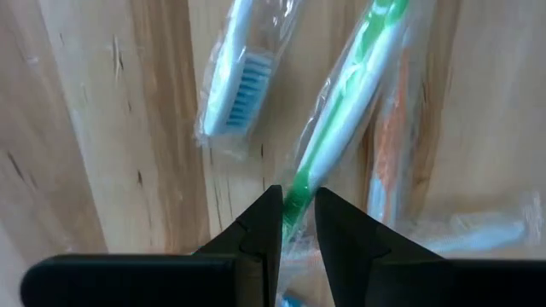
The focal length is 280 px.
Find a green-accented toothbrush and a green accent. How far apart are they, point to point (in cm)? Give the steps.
Green-accented toothbrush: at (350, 102), depth ≈ 9.3 cm
Green accent: at (378, 20), depth ≈ 8.7 cm
Gap across the image ≈ 2.6 cm
Depth gap = 9.3 − 8.7 = 0.6 cm
Distance = √(gap across the image² + depth gap²) = √(2.6² + 0.6²) = 2.7 cm
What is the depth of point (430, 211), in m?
0.136
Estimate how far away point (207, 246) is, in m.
0.063
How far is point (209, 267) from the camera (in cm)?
3.4
